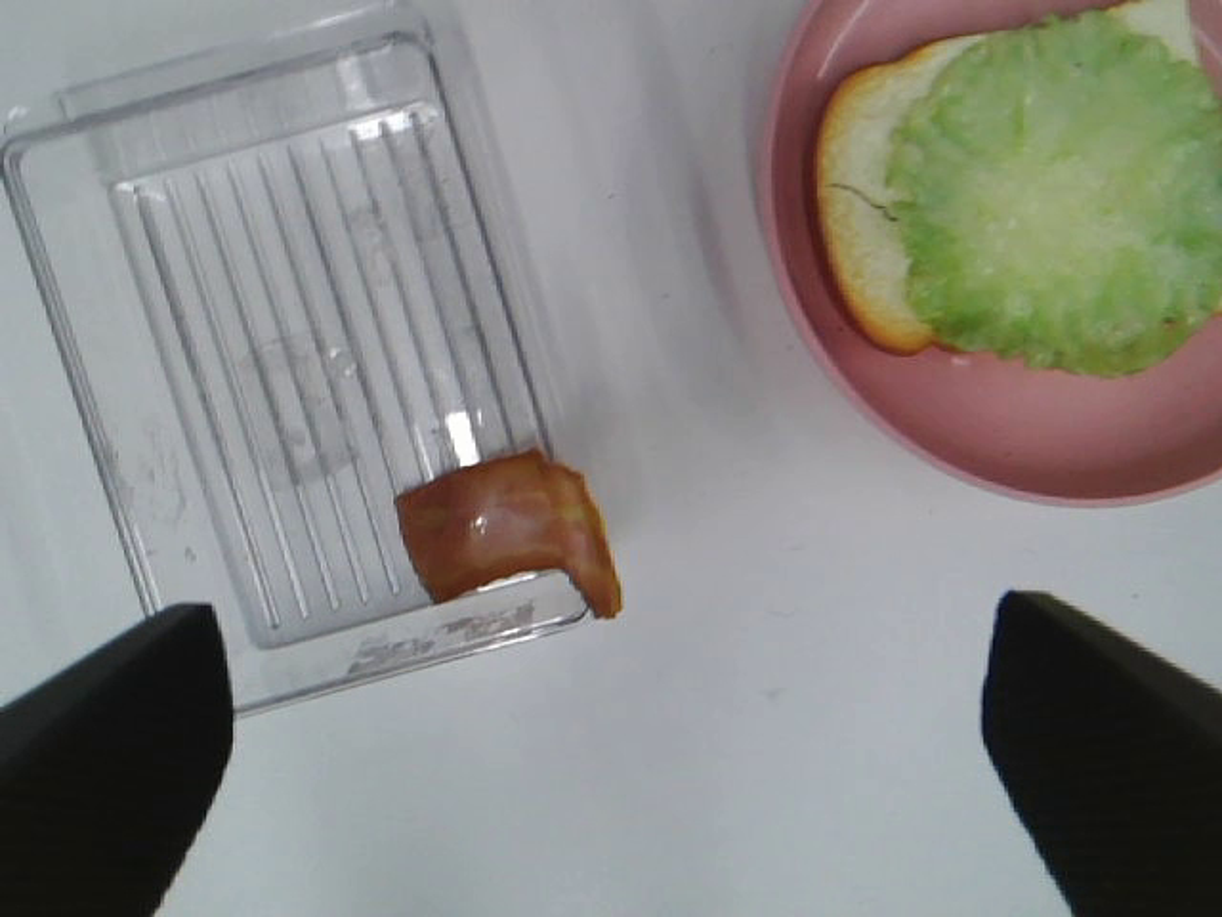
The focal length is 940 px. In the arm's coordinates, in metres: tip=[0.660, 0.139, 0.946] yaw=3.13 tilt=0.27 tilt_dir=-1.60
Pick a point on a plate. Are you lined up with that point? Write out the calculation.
Plate: pixel (1037, 434)
Spot straight below the gripper: (595, 489)
Error right in the image ≈ 0.154 m
Error up in the image ≈ 0.009 m
Image right, in the arm's axes = (cos(yaw), sin(yaw)) = (cos(3.13), sin(3.13)) = (-1.000, 0.012)
Image up, in the arm's axes = (-sin(yaw), cos(yaw)) = (-0.012, -1.000)
Move = error right × image right + error up × image up = 0.154 × (-1.000, 0.012) + 0.009 × (-0.012, -1.000) = (-0.154, -0.007) m
New position = tip + move = (0.660, 0.139) + (-0.154, -0.007) = (0.506, 0.132) m
Distance to move = √((-0.154)² + (-0.007)²) = 0.154 m
Lined up (within 0.02 m)? 0.154 ≥ 0.02, so no
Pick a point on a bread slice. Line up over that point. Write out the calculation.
Bread slice: pixel (875, 96)
Spot straight below the gripper: (595, 489)
Error right in the image ≈ 0.090 m
Error up in the image ≈ 0.119 m
Image right, in the arm's axes = (cos(yaw), sin(yaw)) = (cos(3.13), sin(3.13)) = (-1.000, 0.012)
Image up, in the arm's axes = (-sin(yaw), cos(yaw)) = (-0.012, -1.000)
Move = error right × image right + error up × image up = 0.090 × (-1.000, 0.012) + 0.119 × (-0.012, -1.000) = (-0.091, -0.118) m
New position = tip + move = (0.660, 0.139) + (-0.091, -0.118) = (0.569, 0.021) m
Distance to move = √((-0.091)² + (-0.118)²) = 0.149 m
Lined up before moving (within 0.02 m)? 0.149 ≥ 0.02, so no
